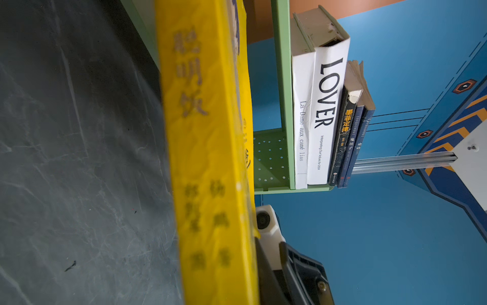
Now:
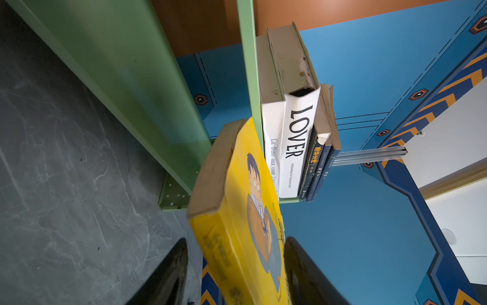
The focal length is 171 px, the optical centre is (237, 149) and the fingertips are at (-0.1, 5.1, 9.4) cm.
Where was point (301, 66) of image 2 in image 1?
[329, 27]
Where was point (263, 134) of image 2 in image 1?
[293, 95]
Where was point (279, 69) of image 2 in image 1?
[308, 34]
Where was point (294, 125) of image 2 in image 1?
[324, 83]
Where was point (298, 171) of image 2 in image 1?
[328, 146]
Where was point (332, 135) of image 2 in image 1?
[364, 94]
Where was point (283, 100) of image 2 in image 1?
[313, 51]
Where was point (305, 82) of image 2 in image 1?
[334, 35]
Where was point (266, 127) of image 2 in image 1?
[296, 85]
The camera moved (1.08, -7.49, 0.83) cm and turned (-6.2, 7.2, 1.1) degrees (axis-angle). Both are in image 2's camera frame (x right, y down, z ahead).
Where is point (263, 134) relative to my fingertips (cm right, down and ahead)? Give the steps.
In image 1: (293, 95)
Lens distortion: small
Without the rotation = (293, 95) rotated by (6.2, -7.2, -1.1) degrees = (271, 75)
Shift in y = 75 − 134 = -59 px
Pixels from centre = 75 − 149 = -74 px
Depth = (focal length × move down − pixels from centre × move ahead) / shift = (171 × (-7.49) − (-74) × 0.83) / (-59) = (-1280.79 − (-61.42)) / (-59) = -1219.37 / (-59) = 20.7 cm
Right of the camera = (x − centre x) × depth / focal length = (263 − 237) × 20.7 / 171 = 3.1 cm
Down from the camera = (y − centre y) × depth / focal length = (134 − 149) × 20.7 / 171 = -1.8 cm
Offset = (right, down, depth) − fingertips = (3.1, -1.8, 20.7) − (-0.1, 5.1, 9.4) = (3.2, -6.9, 11.3) cm
Would closing now pinch that exact spot? no
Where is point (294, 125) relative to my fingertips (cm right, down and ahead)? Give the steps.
In image 1: (324, 83)
Lens distortion: small
Without the rotation = (324, 83) rotated by (6.2, -7.2, -1.1) degrees = (300, 64)
Shift in y = 64 − 125 = -61 px
Pixels from centre = 64 − 149 = -85 px
Depth = (focal length × move down − pixels from centre × move ahead) / shift = (171 × (-7.49) − (-85) × 0.83) / (-61) = (-1280.79 − (-70.55)) / (-61) = -1210.24 / (-61) = 19.8 cm
Right of the camera ≈ 6.7 cm
Down from the camera ≈ -2.6 cm
Offset = (right, down, depth) − fingertips = (6.7, -2.6, 19.8) − (-0.1, 5.1, 9.4) = (6.8, -7.7, 10.4) cm
Would closing now pinch that exact spot? no
